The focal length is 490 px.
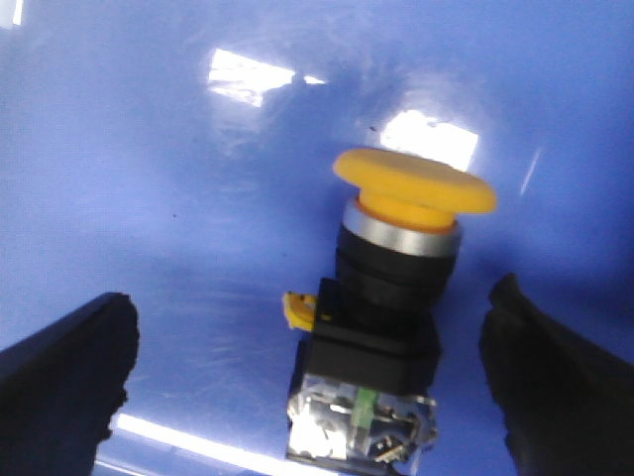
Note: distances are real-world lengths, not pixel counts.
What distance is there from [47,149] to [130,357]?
0.175ft

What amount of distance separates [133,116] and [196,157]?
17 mm

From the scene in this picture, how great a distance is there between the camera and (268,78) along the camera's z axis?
0.113m

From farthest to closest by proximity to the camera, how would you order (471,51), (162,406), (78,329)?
(162,406), (471,51), (78,329)

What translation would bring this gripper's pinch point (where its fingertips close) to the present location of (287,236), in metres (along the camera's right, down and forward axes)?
(-0.007, -0.029, 0.004)

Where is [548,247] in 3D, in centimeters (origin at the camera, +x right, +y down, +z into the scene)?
(5.6, 0.7, 11.9)

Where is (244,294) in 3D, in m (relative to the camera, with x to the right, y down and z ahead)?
(-0.019, 0.019, 0.125)

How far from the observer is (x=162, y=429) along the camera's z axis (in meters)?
0.137

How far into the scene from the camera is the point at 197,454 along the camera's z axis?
13.8 centimetres

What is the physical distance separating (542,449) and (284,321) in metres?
0.064

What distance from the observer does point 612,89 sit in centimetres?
11.0

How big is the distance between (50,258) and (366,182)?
8.4cm

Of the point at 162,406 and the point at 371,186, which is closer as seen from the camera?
the point at 371,186

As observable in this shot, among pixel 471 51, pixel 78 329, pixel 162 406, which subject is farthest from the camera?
pixel 162 406

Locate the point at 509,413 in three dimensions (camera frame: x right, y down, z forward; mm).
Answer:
(43, 43, 109)

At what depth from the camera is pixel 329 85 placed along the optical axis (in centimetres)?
11.3

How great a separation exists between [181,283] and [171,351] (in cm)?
2.0

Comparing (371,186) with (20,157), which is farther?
(20,157)

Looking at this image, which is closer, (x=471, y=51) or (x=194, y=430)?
(x=471, y=51)

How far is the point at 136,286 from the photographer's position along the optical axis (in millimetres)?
125

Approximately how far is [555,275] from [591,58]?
51 mm

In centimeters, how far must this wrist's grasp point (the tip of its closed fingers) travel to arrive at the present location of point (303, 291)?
1.7

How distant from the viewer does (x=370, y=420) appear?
4.19 inches

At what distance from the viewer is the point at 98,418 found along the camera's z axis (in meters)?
0.100

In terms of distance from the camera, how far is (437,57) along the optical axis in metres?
0.111

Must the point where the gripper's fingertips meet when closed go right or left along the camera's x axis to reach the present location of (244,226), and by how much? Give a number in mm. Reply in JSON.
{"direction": "left", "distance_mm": 18}

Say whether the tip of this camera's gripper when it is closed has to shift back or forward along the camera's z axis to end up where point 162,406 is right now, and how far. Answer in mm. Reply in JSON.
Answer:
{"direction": "forward", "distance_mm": 18}
